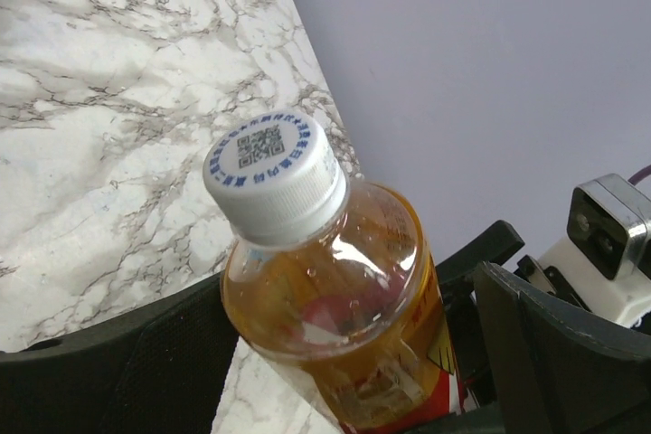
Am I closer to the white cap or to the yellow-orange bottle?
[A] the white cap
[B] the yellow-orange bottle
B
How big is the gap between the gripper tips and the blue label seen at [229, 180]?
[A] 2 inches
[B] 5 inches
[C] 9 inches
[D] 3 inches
D
